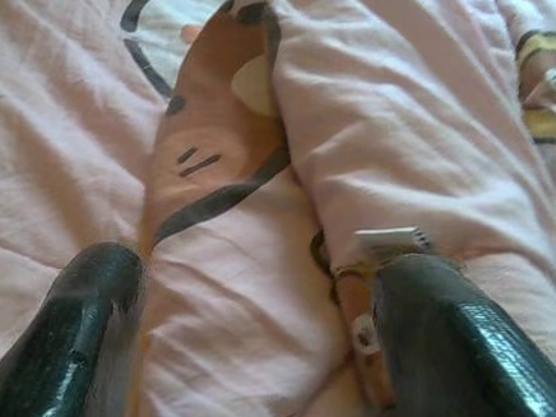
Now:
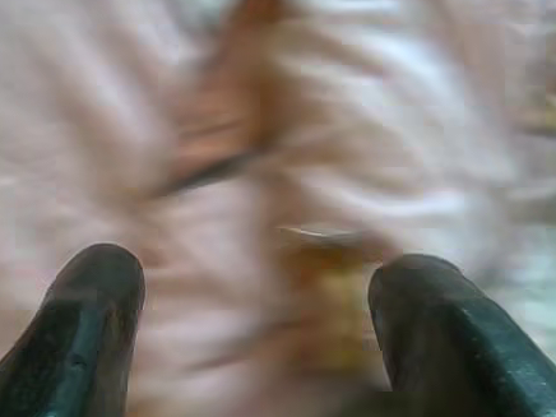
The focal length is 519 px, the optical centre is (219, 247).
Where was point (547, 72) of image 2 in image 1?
[526, 92]
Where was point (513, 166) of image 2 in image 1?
[533, 173]
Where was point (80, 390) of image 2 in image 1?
on the gripper
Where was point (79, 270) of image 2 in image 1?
on the gripper
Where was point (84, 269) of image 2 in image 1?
on the gripper
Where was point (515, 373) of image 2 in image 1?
on the gripper
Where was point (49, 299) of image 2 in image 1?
on the gripper
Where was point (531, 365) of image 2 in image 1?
on the gripper
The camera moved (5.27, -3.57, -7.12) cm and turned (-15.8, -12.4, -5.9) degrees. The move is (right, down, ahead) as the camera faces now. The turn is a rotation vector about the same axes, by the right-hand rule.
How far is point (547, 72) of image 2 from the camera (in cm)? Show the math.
Same point in image 1: (526, 92)
Lens distortion: too large to triangulate
Estimated depth: about 27.4 cm
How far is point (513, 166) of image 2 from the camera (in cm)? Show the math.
Same point in image 1: (533, 173)
Lens distortion: small
With the camera's turn undone = (533, 173) rotated by (15.8, 12.4, 5.9) degrees = (767, 36)
Parallax in x = 767 - 513 = 254 px
Pixels from centre = 767 - 219 = 548 px
Depth = (focal length * move right - pixels from centre * move ahead) / parallax = (519 * 5.27 - 548 * (-7.12)) / 254 = (2735.13 - (-3901.76)) / 254 = 6636.89 / 254 = 26.1 cm
